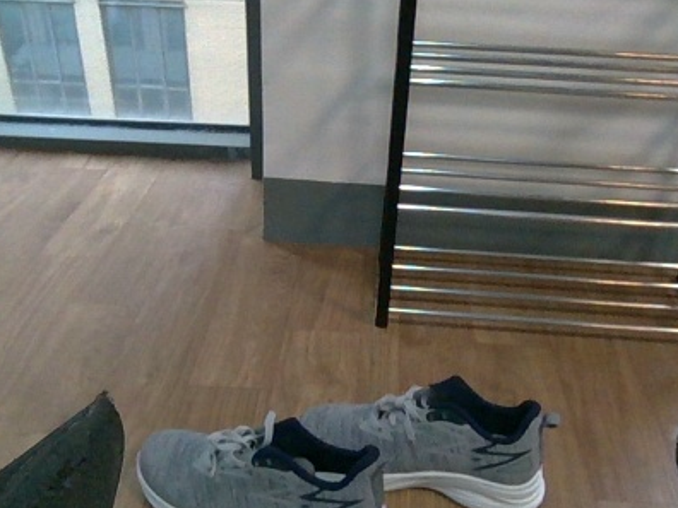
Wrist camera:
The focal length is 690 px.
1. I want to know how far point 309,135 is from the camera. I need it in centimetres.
100.3 centimetres
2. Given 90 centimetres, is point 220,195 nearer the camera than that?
nope
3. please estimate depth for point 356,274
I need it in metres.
1.062 metres
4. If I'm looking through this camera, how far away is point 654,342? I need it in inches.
35.9 inches
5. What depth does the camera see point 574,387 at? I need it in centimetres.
83.6 centimetres
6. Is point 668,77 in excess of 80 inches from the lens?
nope
